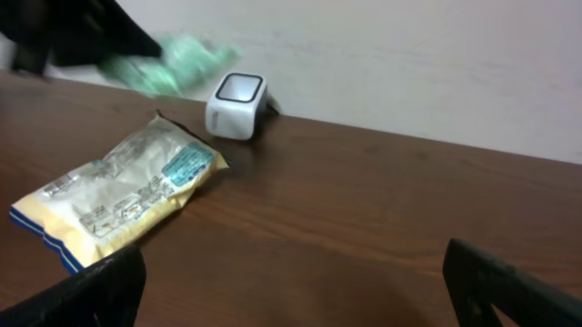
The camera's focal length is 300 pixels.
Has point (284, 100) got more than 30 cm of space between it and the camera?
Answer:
yes
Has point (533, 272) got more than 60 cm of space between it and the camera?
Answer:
no
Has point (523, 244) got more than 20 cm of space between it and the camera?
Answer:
yes
